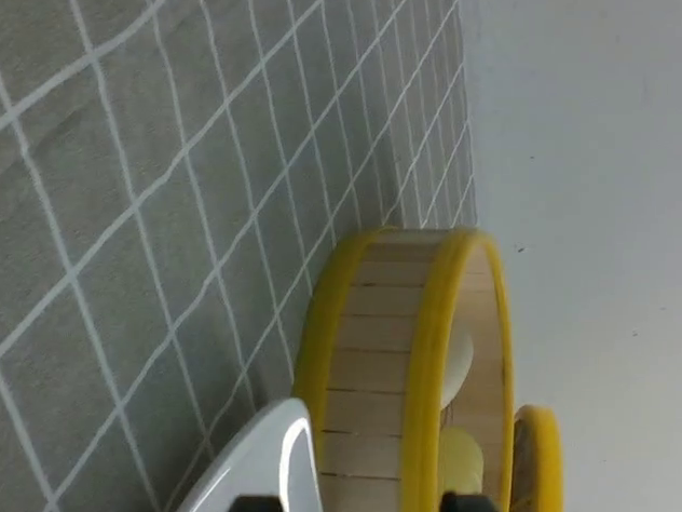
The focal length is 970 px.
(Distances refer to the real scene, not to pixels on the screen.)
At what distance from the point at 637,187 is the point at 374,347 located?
434 millimetres

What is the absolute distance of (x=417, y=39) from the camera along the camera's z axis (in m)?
0.664

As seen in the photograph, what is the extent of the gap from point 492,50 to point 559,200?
138 millimetres

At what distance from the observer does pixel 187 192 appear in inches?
13.52

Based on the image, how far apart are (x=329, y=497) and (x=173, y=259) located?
150 millimetres

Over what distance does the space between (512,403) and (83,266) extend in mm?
379

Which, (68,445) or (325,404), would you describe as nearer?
(68,445)

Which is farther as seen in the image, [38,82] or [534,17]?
[534,17]

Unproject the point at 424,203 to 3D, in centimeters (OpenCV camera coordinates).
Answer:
(5.9, -3.7, 68.9)

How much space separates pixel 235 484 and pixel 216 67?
15.3cm

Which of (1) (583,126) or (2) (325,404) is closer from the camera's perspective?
(2) (325,404)

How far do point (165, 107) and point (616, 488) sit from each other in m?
0.740

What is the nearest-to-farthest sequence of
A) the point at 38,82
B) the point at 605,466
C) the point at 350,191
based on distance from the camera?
1. the point at 38,82
2. the point at 350,191
3. the point at 605,466

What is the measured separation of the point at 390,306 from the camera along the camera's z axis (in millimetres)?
450

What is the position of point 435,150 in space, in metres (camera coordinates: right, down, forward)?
(0.069, -0.077, 0.720)

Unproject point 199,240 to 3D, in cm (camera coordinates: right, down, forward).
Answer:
(-5.2, -0.6, 35.3)

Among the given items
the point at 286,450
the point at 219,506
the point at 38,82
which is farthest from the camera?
the point at 286,450

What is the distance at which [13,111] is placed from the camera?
0.250 m

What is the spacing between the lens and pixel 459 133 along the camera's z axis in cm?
79.1

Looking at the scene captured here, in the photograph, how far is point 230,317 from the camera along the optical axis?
1.251 ft

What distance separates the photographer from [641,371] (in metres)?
0.867

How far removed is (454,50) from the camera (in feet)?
2.548

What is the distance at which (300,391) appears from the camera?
439mm
